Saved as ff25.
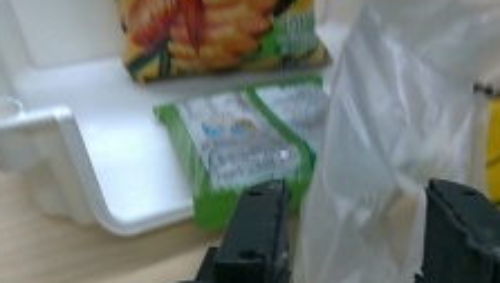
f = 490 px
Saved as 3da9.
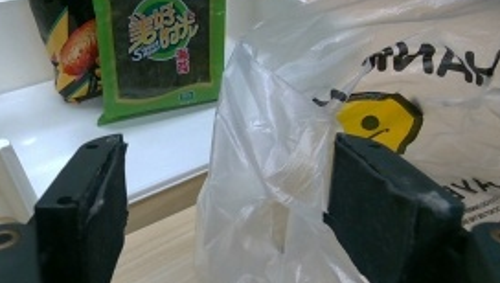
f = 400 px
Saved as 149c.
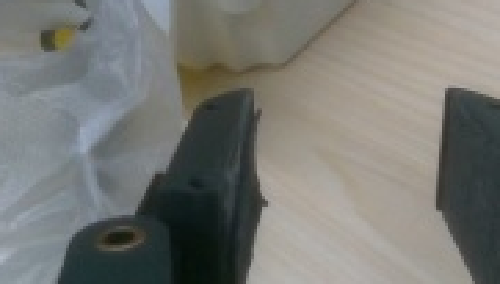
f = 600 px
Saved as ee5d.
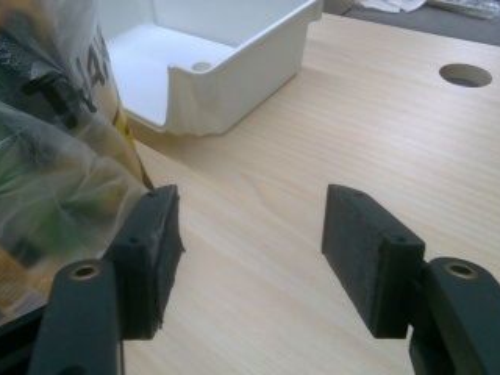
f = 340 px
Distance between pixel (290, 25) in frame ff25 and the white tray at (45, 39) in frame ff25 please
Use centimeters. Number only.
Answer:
17
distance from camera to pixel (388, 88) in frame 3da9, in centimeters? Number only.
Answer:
27
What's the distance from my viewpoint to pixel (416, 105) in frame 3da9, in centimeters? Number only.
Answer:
28
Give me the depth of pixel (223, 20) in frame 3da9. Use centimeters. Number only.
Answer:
32
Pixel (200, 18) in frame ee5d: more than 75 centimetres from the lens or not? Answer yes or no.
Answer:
No.
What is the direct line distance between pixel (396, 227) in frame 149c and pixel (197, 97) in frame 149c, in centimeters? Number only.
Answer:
12
